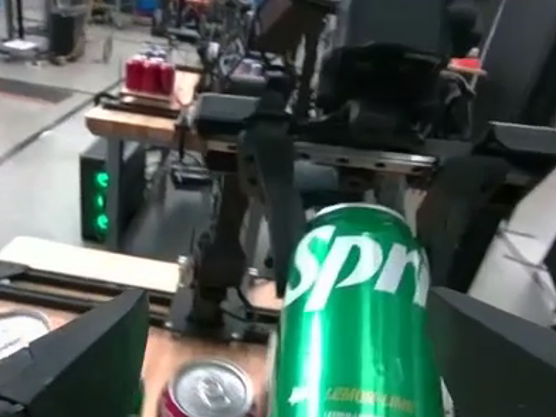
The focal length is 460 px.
Q: Is it the case that the surface at (x=448, y=60) is closer to the camera than the surface at (x=10, y=202)? Return a boolean.
A: true
Q: between the surface at (x=23, y=368) and the surface at (x=379, y=105) which is further from camera
A: The surface at (x=379, y=105), it's more distant.
Q: what is distance of the surface at (x=317, y=132) to the camera
A rough figure will do.
A: 0.25 metres from the camera.
Q: Can you tell me which is farther away, the surface at (x=92, y=314) or the surface at (x=165, y=199)?
A: My answer is the surface at (x=165, y=199).
